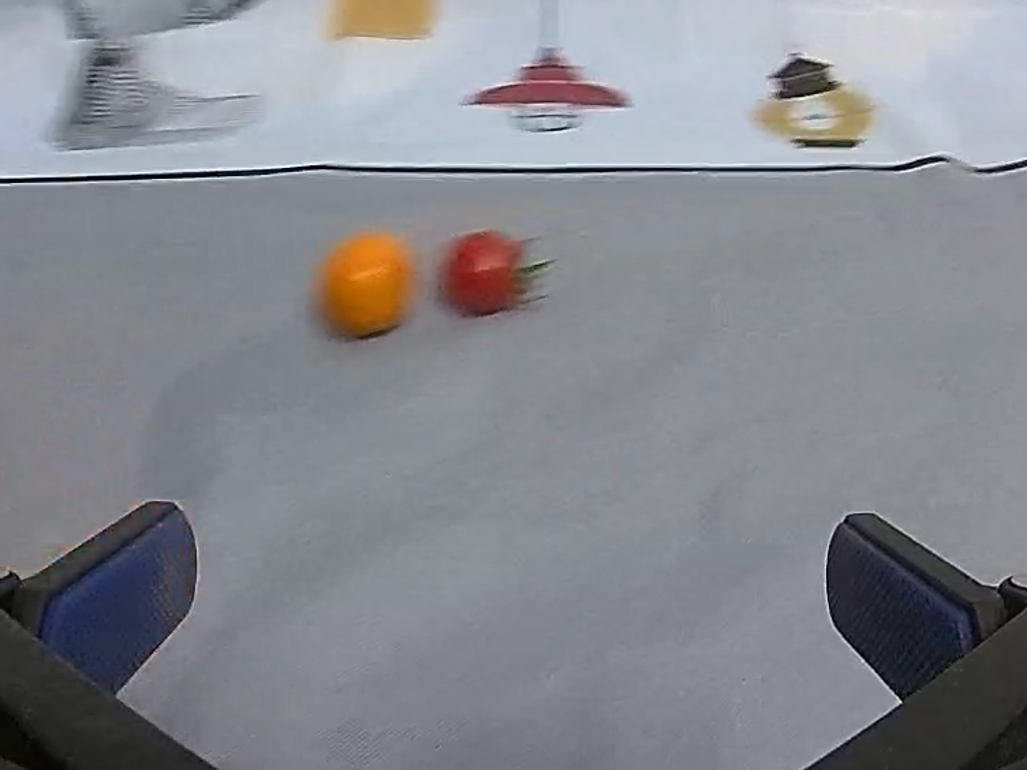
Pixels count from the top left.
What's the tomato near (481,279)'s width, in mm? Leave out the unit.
36
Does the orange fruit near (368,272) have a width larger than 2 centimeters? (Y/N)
Y
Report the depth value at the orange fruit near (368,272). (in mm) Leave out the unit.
381
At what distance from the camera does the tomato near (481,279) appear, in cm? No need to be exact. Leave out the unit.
39
